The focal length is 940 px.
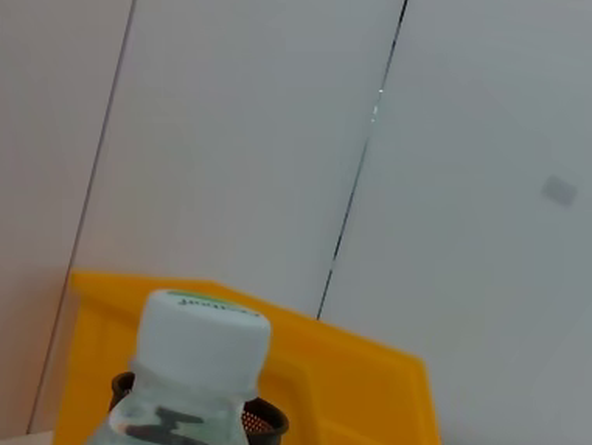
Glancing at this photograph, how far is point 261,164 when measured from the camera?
813 millimetres

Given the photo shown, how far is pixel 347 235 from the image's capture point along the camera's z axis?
0.989m

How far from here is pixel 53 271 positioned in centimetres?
61.5

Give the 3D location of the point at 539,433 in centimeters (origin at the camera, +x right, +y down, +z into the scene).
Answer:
(23.3, 20.2, 90.4)

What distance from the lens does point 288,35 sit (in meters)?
0.796

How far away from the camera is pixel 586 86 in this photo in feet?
2.955

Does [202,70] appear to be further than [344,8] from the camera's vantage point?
No

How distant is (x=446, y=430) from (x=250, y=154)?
357mm

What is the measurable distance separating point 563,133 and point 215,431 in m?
0.750

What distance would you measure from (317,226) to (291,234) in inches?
2.00

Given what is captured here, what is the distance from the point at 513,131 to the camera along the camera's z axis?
926 mm

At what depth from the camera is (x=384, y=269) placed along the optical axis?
0.972m

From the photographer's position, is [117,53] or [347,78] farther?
[347,78]

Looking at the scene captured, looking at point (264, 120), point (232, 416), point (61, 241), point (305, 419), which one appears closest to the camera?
point (232, 416)

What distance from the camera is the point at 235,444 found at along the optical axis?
22.7 centimetres

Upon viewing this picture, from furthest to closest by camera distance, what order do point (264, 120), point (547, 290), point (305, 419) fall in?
point (547, 290)
point (264, 120)
point (305, 419)

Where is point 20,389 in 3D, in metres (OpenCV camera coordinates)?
(-0.181, 0.110, 0.617)

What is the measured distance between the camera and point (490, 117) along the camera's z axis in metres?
0.935

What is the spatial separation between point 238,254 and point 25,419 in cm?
25.3

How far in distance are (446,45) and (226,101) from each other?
30.7 cm

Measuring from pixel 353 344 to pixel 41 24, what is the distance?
27.9 centimetres

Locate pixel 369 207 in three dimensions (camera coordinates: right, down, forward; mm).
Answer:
(76, -15, 981)

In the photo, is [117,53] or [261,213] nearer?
[117,53]
